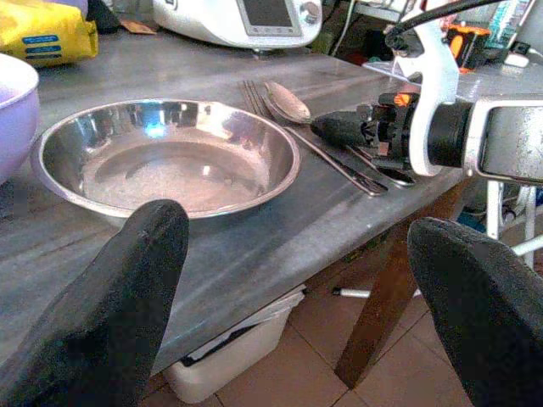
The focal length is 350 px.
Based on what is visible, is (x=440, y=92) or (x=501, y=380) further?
(x=440, y=92)

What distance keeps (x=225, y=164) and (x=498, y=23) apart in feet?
3.400

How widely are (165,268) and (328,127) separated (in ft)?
0.840

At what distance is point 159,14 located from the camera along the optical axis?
1.971ft

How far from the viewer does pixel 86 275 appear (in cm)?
6.6

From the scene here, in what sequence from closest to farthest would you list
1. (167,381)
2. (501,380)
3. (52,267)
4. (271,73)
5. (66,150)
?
(501,380), (52,267), (66,150), (271,73), (167,381)

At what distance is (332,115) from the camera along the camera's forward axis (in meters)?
0.315

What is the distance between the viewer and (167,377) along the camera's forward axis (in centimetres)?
72.2

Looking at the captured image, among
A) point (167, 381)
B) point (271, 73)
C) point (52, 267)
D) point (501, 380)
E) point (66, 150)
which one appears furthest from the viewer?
point (167, 381)

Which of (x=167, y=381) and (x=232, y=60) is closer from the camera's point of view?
(x=232, y=60)

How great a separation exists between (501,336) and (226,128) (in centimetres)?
24.3

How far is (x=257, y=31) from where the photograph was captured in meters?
0.552

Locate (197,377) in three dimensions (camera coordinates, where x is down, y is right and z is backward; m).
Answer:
(0.367, -0.161, -0.718)

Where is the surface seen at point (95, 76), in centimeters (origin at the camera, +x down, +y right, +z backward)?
(-14.2, -20.2, -38.5)

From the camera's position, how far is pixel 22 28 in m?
0.331

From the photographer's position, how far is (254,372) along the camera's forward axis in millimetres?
854

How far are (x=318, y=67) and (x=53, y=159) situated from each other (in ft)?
1.522

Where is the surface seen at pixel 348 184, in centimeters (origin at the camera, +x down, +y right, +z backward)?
(-1.4, 5.7, -26.4)

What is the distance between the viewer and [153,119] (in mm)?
265

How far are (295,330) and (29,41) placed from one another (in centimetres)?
86.8

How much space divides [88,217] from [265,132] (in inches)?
5.41

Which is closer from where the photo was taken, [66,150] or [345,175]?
[66,150]

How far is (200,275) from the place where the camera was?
0.574ft
